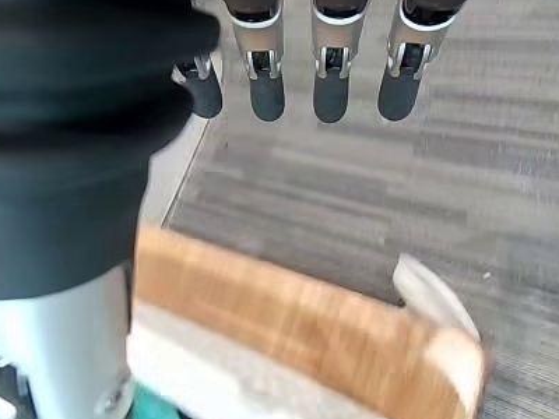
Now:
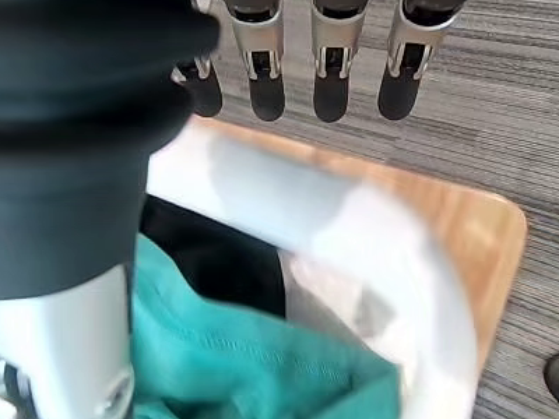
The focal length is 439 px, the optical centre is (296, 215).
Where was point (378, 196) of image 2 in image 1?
moved
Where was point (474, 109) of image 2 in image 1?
[464, 194]
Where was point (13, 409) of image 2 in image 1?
on the gripper
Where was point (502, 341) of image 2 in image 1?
out of view
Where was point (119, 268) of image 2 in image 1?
on the gripper
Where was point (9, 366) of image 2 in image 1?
on the gripper
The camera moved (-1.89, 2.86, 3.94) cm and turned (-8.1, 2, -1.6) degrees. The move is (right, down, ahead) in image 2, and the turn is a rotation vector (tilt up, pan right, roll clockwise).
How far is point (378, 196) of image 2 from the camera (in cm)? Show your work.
Same point in image 1: it moved, so can't triangulate
Estimated depth ≈ 15.0 cm
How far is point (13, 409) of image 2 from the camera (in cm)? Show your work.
Same point in image 1: it moves with the camera, so can't triangulate
Estimated depth ≈ 6.0 cm
